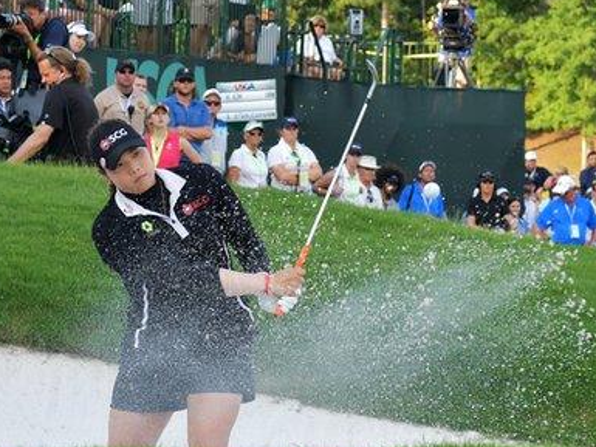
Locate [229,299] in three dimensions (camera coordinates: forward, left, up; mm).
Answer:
(9656, 300, -334)

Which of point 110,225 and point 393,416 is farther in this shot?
point 393,416

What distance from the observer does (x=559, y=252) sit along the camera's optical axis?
20948 millimetres

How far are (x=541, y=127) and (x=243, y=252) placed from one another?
154 ft

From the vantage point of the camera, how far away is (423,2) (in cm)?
5147

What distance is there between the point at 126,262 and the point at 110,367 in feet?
19.1

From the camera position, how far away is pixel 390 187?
2345 centimetres

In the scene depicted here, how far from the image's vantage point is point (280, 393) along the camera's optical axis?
15632 millimetres

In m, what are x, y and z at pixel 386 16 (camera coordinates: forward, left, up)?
(52.10, -2.09, 4.92)

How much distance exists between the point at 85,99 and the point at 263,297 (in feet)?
29.6

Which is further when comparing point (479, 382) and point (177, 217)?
point (479, 382)

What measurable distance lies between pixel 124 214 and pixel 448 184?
59.6ft

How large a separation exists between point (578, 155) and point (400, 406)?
4206cm

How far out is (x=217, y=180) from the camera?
31.9 ft

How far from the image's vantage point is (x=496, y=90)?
28.4 metres

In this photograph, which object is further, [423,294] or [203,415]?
[423,294]

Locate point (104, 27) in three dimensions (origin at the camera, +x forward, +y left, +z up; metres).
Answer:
(23.88, 2.10, 2.14)

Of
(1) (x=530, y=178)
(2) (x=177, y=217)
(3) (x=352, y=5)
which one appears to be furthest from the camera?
(3) (x=352, y=5)

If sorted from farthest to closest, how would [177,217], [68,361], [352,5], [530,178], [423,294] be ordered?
[352,5], [530,178], [423,294], [68,361], [177,217]

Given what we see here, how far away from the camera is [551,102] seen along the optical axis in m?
56.2

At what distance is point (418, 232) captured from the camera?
20.7 m

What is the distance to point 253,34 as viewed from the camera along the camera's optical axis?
2643 centimetres

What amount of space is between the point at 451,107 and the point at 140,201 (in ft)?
60.4
